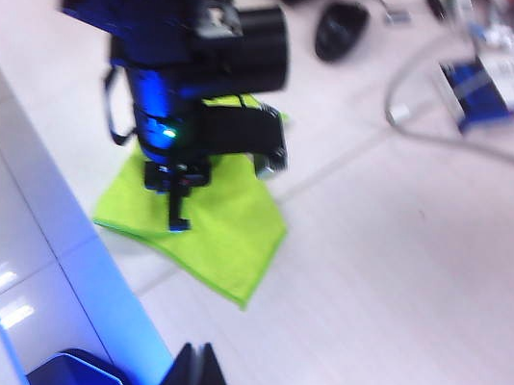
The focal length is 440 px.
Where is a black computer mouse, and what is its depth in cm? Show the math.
Position in the image: (344, 20)
Edge pixels: (318, 22), (358, 39)
Apparent size = √((358 - 318)² + (39 - 22)²) = 43 px
Actual size ≈ 5.5 cm
Depth = focal length × actual size / apparent size = 440 × 5.5 / 43 = 56.3 cm
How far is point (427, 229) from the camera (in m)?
0.461
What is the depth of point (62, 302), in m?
1.182
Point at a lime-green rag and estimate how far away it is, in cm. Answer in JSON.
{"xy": [230, 243], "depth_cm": 43.9}
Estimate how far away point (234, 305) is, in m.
0.420
